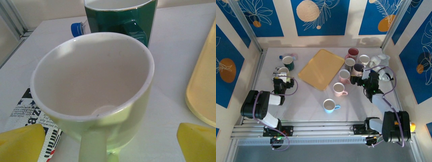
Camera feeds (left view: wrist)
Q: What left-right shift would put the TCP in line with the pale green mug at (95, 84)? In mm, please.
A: left by 16 mm
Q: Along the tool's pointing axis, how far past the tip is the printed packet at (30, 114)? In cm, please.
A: 4.5 cm
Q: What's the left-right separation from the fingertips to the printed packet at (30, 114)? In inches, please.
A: left by 3.4 in
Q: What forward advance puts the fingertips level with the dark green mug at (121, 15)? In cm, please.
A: 7.1 cm
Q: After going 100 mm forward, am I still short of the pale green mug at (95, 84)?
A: no
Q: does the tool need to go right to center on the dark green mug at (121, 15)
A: yes
